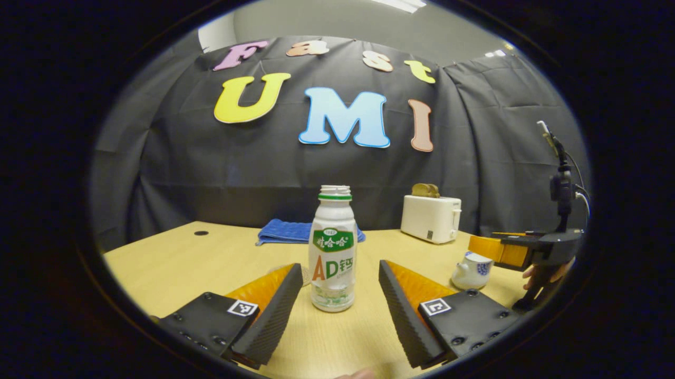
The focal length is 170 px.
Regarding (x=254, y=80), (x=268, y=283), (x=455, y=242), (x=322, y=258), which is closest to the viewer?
(x=268, y=283)

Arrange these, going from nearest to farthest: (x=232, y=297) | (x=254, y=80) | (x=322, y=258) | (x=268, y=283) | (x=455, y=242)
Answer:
1. (x=232, y=297)
2. (x=268, y=283)
3. (x=322, y=258)
4. (x=455, y=242)
5. (x=254, y=80)

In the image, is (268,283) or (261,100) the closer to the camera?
(268,283)

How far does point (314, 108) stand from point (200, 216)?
749mm

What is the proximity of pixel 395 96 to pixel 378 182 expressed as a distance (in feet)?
1.553

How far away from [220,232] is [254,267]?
314 mm

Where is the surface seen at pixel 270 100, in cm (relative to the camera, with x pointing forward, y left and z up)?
(58.4, 28.4, 44.9)

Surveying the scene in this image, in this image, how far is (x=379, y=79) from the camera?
612mm

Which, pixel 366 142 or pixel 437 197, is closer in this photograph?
pixel 437 197

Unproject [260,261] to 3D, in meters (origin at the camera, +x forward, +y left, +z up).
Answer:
(0.332, 0.177, -0.183)

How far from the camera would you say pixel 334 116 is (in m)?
0.605

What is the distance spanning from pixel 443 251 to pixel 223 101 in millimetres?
1112

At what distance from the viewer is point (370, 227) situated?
25.98 inches

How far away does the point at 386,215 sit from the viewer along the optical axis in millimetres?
660

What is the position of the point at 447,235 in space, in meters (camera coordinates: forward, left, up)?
(0.426, -0.347, -0.150)

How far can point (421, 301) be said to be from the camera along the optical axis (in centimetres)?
7.0

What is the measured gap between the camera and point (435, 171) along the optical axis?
2.166ft

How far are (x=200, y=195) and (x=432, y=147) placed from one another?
1091 mm

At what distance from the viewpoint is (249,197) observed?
0.608 metres

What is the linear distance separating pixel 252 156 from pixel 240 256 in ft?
1.441

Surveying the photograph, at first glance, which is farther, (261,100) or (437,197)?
(261,100)

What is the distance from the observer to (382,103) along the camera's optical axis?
0.612 m

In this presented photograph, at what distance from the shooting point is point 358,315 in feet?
0.571
